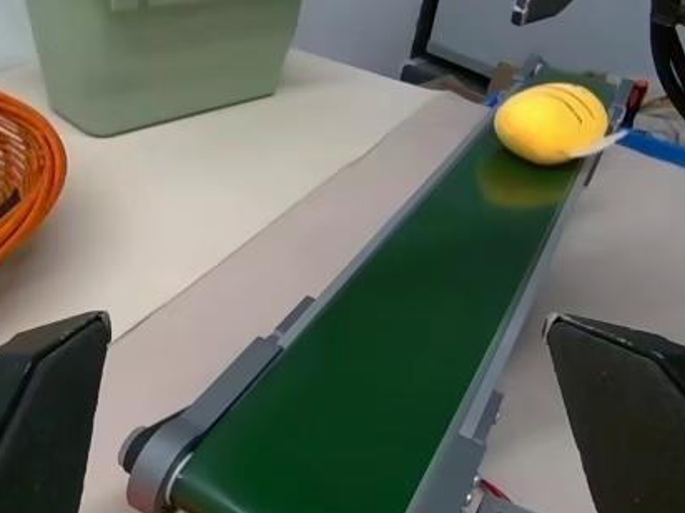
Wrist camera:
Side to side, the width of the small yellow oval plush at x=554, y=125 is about 8.2 centimeters.
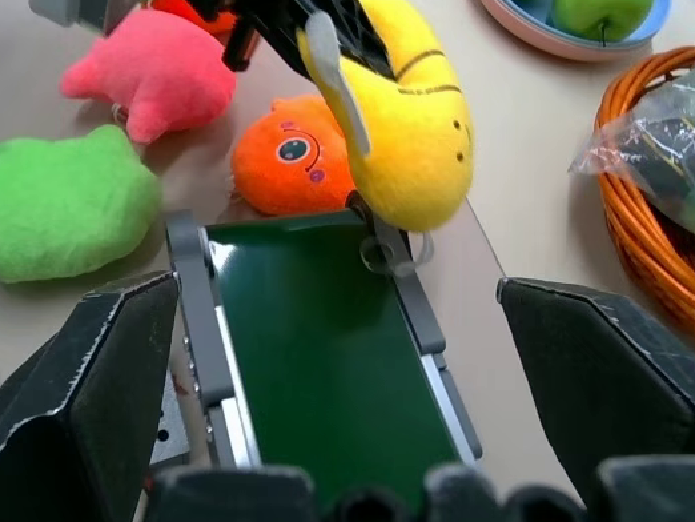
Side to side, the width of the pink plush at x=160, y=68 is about 8.2 centimeters.
